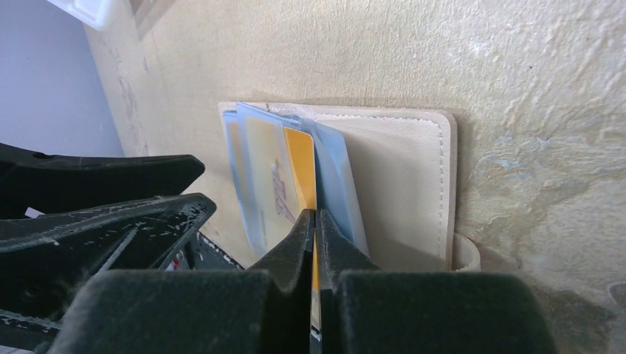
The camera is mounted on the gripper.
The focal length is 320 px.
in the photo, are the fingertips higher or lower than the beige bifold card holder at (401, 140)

Lower.

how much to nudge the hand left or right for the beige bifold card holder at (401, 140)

Right by 1.2 inches.

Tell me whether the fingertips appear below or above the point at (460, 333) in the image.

Above.

